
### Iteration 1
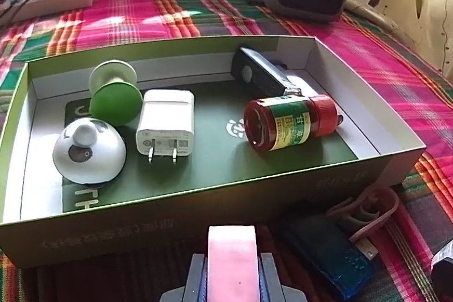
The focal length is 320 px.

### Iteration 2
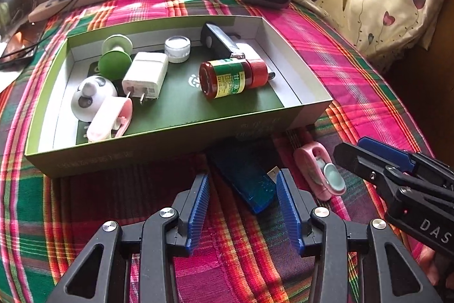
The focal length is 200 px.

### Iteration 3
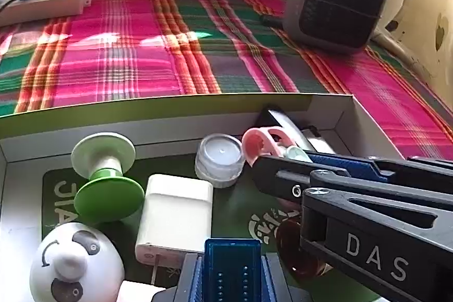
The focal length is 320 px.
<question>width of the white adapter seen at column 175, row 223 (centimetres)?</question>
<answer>3.1cm.</answer>
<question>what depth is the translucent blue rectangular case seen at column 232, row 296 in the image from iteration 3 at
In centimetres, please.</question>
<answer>11.1cm.</answer>
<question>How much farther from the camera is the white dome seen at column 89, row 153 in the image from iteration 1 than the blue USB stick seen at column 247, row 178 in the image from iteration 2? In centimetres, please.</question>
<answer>3.2cm.</answer>
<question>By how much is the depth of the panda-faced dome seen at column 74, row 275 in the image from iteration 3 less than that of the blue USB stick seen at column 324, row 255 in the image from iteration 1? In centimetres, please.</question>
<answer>2.9cm.</answer>
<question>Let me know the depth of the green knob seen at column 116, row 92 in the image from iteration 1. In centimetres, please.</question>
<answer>17.8cm.</answer>
